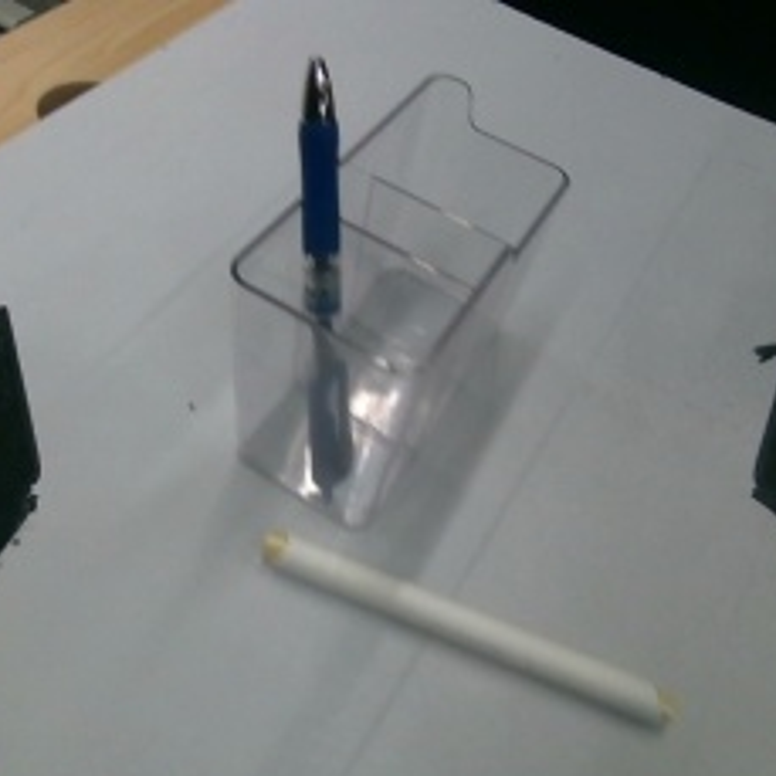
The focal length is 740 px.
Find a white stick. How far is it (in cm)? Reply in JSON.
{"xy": [391, 598], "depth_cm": 25.3}
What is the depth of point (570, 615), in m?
0.264
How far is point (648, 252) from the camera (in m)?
0.378
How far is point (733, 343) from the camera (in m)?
0.348
